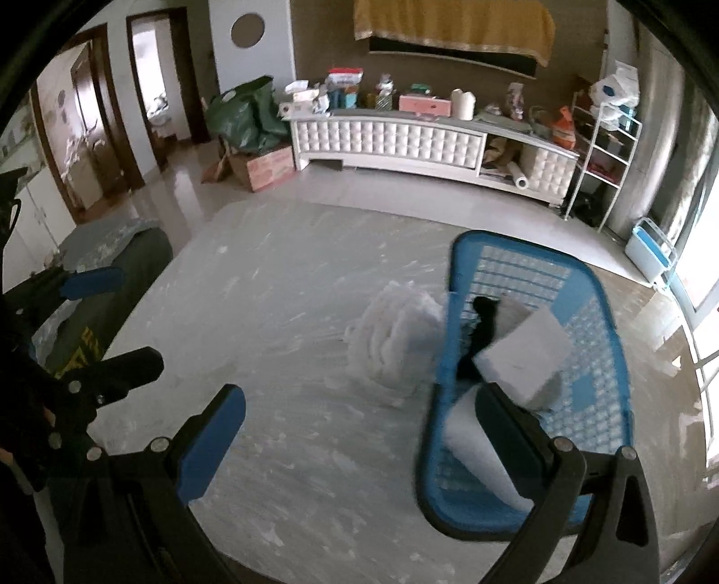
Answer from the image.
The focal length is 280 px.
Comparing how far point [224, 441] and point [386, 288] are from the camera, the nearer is point [224, 441].
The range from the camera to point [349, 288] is three hundred seventy-six millimetres.
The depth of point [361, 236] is four hundred fifty millimetres.
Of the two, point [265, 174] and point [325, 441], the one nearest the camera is point [325, 441].
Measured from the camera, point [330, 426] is two hundred sixty-one millimetres away.
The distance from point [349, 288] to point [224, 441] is three hundred five millimetres.
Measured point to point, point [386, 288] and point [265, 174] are one thousand four hundred four millimetres apart.
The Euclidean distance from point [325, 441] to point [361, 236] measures three hundred twenty-three millimetres.
